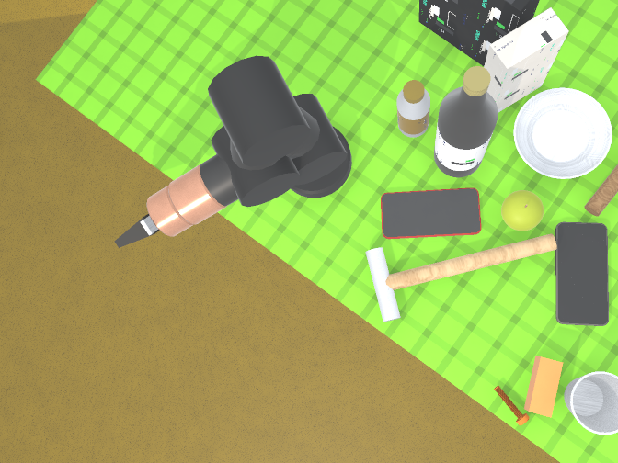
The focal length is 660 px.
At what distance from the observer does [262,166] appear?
33.93 inches

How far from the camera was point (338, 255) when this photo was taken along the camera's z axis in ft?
3.403

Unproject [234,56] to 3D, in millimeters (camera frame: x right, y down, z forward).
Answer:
(-127, -296, 1122)

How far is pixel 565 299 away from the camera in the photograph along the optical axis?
3.173ft

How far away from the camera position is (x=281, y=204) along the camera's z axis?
1065 millimetres

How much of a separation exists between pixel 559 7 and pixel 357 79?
1.127 ft

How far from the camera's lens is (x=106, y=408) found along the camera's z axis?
1.974 m

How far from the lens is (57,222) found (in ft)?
6.889

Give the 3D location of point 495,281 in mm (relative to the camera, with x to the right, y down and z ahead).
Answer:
(282, 76, 994)

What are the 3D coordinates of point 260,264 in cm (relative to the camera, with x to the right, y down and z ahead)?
(-14.4, 9.7, 197.9)

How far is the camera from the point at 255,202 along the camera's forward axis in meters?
0.927

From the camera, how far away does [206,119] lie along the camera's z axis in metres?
1.110

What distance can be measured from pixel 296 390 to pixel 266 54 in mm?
1090

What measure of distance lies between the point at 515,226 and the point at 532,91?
22.8cm

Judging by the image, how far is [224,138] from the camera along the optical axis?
89.0 cm

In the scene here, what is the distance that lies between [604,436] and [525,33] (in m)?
0.576

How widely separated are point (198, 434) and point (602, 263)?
1330mm
